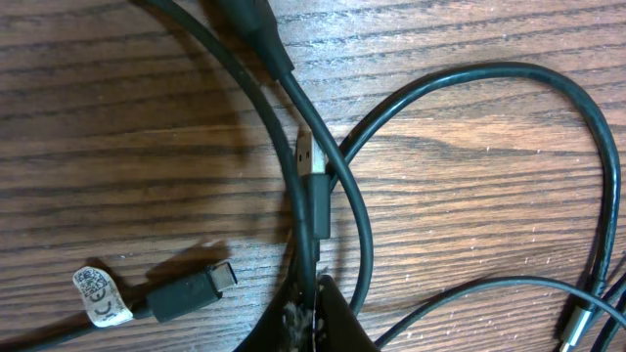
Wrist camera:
Using the usual image convention with the origin at the top-left corner, which has a smaller row index: the white label tag at column 110, row 313 or the black plug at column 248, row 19?
Answer: the black plug
If the robot must leave behind whichever item appears nearer the top of the photo, which of the white label tag at column 110, row 313 or the black plug does it take?
Answer: the white label tag
After the wrist spins the camera half a turn around its viewing axis, where would the white label tag at column 110, row 313 be relative to the black plug: left or right?
Answer: right
To keep the white label tag at column 110, row 313 in view, which half of the photo should you cover, the right or left?
Answer: right
